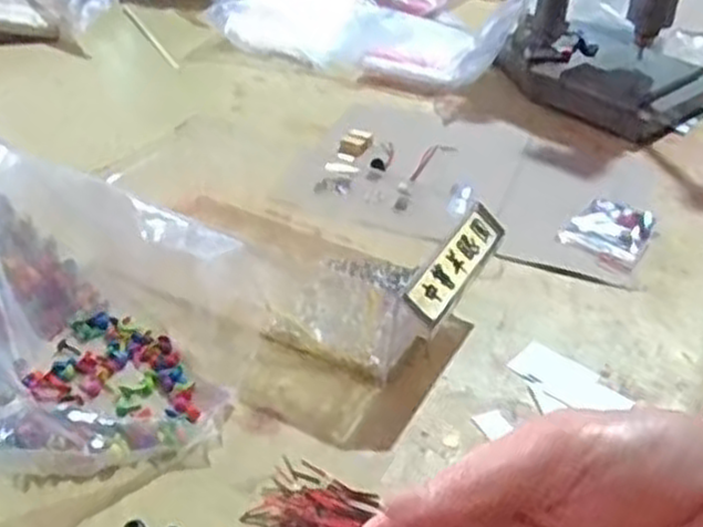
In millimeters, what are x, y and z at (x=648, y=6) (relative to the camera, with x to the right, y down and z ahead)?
(284, -246, 786)

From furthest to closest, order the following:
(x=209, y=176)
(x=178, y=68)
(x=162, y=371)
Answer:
(x=178, y=68)
(x=209, y=176)
(x=162, y=371)

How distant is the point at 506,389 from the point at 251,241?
0.229m

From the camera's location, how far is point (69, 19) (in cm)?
90.5

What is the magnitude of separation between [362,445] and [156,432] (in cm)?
10.7

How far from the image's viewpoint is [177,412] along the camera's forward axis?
44.7 centimetres

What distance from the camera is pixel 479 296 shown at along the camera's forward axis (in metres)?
0.561

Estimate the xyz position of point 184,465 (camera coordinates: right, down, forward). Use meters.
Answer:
(-0.085, 0.103, 0.423)

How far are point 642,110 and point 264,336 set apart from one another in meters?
0.462

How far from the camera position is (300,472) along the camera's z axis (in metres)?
0.419

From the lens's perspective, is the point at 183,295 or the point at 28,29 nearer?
the point at 183,295

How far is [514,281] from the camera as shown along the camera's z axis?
1.889 ft

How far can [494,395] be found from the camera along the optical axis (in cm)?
47.6

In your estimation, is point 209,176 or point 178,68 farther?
point 178,68

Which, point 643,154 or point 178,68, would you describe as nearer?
point 643,154

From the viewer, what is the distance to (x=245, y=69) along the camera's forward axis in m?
0.860

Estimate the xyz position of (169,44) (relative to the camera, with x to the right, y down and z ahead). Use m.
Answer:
(-0.194, -0.234, 0.889)

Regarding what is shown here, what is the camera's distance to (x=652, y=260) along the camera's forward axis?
0.607m

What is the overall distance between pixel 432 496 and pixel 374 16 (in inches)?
32.57

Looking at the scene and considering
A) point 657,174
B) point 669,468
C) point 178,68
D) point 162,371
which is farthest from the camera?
point 178,68

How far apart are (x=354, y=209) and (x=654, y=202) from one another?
25.5 centimetres

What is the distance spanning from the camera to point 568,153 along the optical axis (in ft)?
2.408

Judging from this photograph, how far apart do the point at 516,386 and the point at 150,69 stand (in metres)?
0.546
